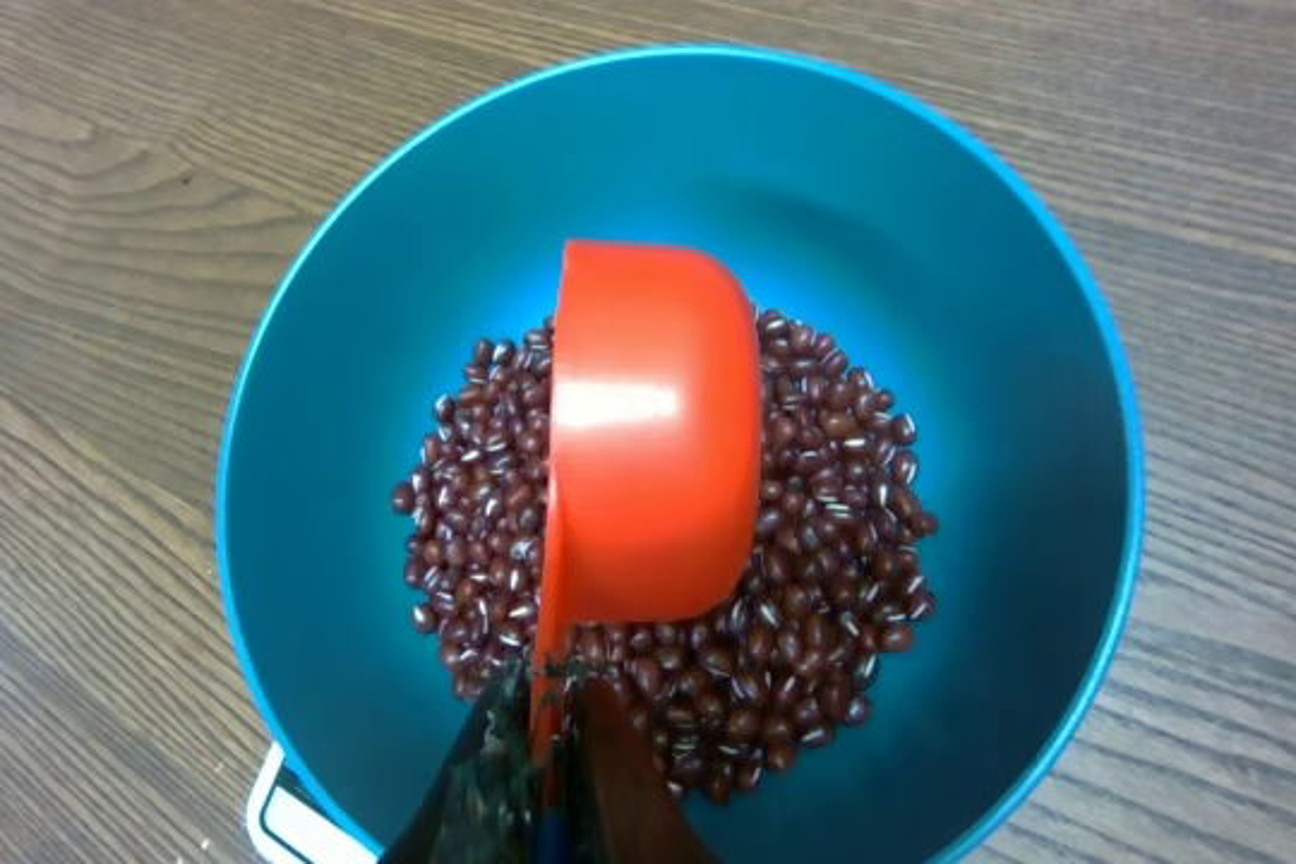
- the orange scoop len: 5.5cm
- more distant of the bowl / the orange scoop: the bowl
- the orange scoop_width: 2.8cm
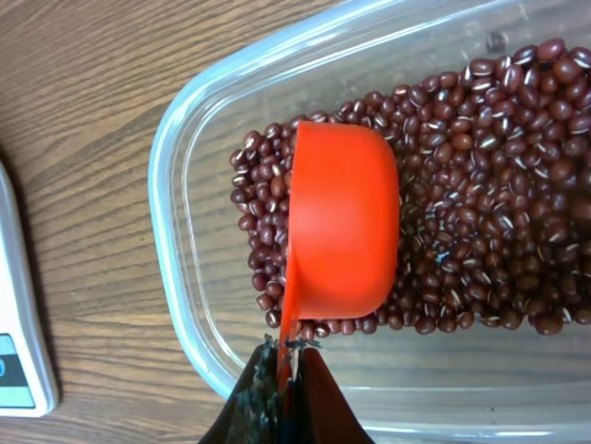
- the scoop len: 5.5cm
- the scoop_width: 3.0cm
